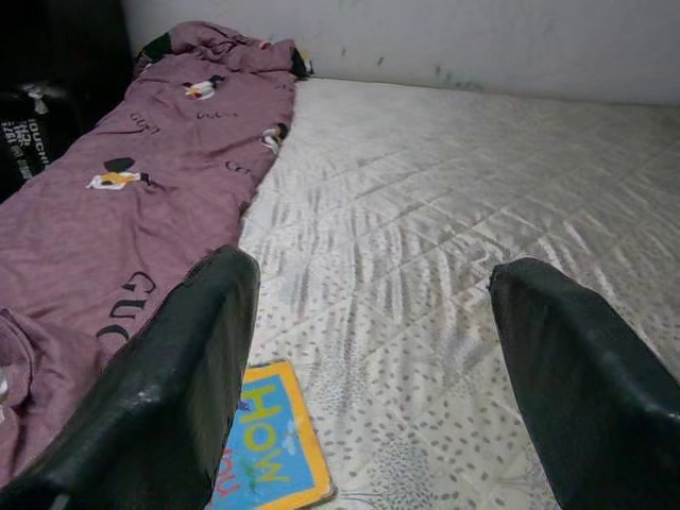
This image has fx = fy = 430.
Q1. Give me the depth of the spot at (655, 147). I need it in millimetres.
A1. 1168 mm

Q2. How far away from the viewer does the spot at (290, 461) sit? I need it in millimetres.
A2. 432 mm

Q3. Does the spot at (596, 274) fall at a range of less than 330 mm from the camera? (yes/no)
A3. no

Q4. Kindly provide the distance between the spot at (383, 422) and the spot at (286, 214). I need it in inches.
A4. 17 in

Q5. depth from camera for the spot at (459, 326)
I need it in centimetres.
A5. 59 cm

